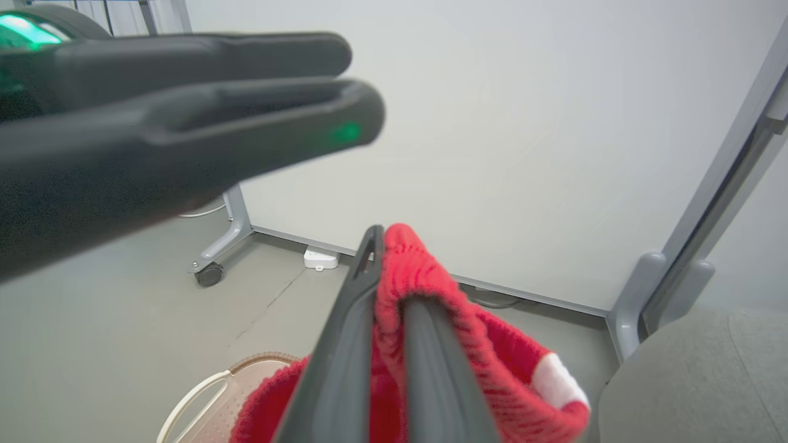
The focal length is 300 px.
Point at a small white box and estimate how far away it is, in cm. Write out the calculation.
Pixel: (321, 259)
Edges: (304, 255), (337, 264)
Apparent span = √((337 - 304)² + (264 - 255)²) = 34 px
Actual span ≈ 9.5 cm
Distance from the camera = focal length · actual span / apparent span = 300 · 9.5 / 34 = 83.8 cm
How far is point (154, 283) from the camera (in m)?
0.767
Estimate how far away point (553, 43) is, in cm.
42.3
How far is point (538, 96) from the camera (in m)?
0.463
